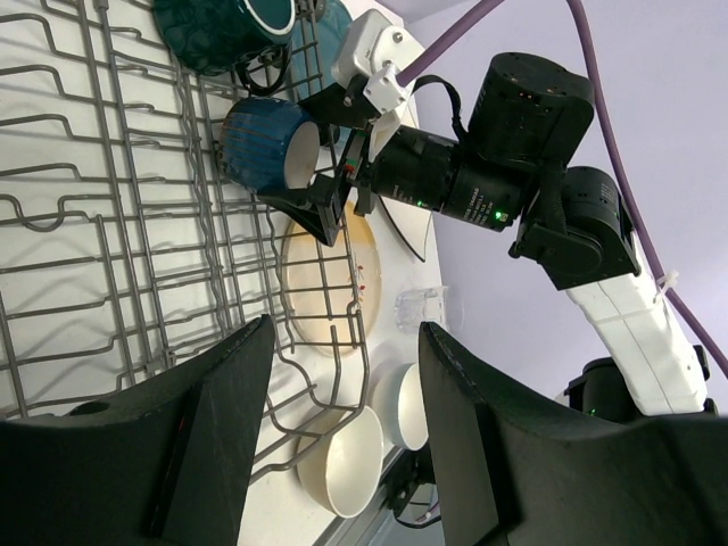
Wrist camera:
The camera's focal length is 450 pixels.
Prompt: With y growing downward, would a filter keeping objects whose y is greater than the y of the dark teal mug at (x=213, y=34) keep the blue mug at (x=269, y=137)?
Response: yes

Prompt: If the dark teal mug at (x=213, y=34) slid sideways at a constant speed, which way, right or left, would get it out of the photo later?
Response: right

